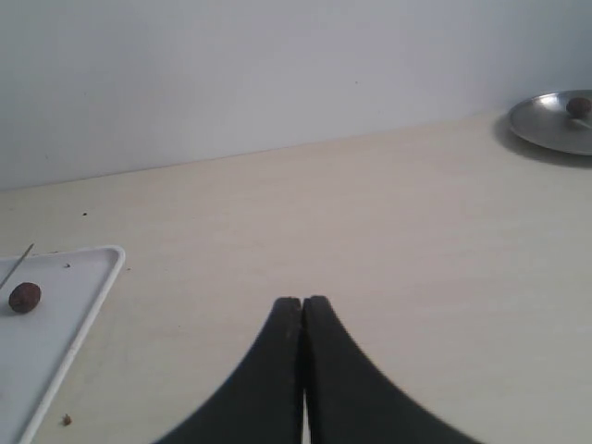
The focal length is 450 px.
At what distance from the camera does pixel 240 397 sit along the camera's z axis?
0.074 metres

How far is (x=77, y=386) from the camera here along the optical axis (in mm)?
348

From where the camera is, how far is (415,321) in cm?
35.4

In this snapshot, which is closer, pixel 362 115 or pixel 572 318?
pixel 572 318

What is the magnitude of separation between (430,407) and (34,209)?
55.1 centimetres

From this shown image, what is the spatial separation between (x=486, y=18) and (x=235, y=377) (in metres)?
0.631

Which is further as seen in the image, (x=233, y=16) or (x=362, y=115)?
(x=362, y=115)

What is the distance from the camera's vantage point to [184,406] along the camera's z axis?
12.60 inches

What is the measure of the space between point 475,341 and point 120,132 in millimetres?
544

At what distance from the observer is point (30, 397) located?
0.345 meters

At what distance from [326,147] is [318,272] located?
0.900ft

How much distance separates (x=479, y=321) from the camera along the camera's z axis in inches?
13.59

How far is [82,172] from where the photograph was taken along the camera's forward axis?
0.696 meters

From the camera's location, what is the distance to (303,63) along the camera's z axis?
2.009 ft

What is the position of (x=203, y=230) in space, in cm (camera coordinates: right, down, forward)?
(-10.3, 3.1, 51.3)

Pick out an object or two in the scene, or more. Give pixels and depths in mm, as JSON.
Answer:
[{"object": "table", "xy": [370, 213], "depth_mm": 489}, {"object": "date", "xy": [25, 296], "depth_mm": 425}, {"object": "metal plate", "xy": [554, 125], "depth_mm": 591}]

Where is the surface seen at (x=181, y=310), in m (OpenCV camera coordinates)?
(-0.099, 0.094, 0.402)

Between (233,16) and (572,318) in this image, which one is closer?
(572,318)
